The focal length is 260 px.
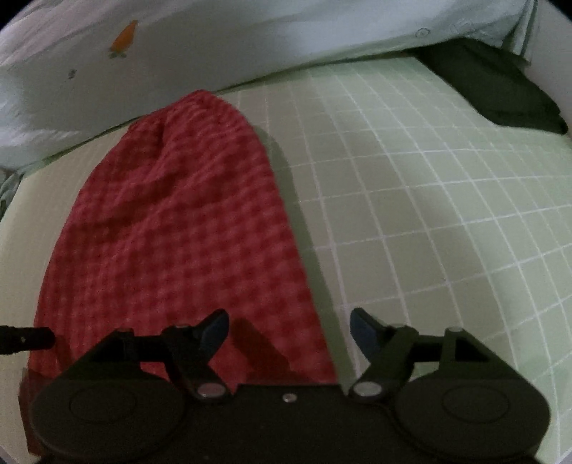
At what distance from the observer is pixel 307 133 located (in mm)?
268

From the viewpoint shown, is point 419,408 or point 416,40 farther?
point 416,40

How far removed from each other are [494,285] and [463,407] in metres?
0.16

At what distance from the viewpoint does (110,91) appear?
309 millimetres

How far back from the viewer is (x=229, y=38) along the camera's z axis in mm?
284

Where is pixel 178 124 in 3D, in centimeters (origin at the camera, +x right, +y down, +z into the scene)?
(-12.5, -14.0, 25.8)

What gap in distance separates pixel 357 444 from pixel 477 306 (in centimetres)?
16.0

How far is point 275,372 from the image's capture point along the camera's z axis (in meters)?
0.14

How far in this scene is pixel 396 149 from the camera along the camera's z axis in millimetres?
240

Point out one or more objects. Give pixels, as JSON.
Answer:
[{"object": "dark folded cloth", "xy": [501, 89]}]

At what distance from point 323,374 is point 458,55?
54.3 centimetres

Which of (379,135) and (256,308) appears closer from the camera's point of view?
(256,308)

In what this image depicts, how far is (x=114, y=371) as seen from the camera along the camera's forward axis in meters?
0.06

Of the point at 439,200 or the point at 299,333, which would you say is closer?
the point at 299,333

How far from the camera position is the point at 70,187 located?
31.0 cm

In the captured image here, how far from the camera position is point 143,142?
0.26 m

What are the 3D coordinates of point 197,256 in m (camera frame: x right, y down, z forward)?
(-0.069, 0.005, 0.191)

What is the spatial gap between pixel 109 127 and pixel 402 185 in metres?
0.49
